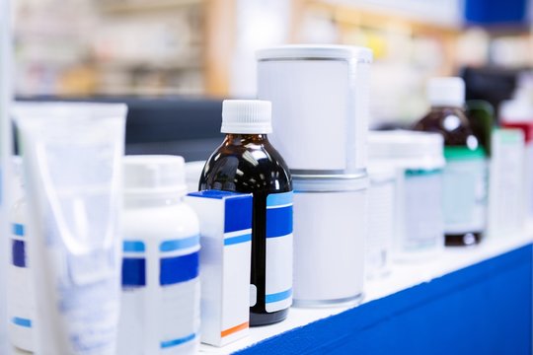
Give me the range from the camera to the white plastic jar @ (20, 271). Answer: 63.5 cm
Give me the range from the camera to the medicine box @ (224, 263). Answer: 65.1 cm
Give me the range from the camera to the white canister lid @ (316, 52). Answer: 72.9 cm
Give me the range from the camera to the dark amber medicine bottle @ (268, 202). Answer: 68.1 cm
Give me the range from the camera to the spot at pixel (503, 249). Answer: 93.9 cm
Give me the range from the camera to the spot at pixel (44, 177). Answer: 55.8 cm
